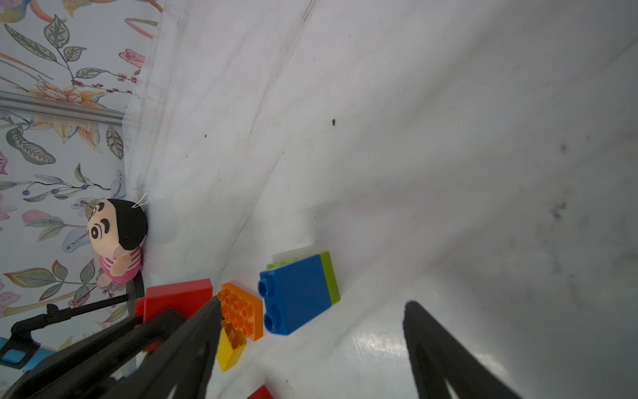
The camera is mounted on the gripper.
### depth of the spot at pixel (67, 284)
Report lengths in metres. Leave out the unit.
0.585

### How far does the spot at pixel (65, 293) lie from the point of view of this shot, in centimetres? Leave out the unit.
58.1

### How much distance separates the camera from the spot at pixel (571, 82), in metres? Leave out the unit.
0.080

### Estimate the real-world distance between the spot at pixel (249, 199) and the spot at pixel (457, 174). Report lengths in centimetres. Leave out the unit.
17.4

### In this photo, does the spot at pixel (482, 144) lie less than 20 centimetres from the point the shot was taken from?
Yes.

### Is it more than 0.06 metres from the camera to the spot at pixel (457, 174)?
Yes.

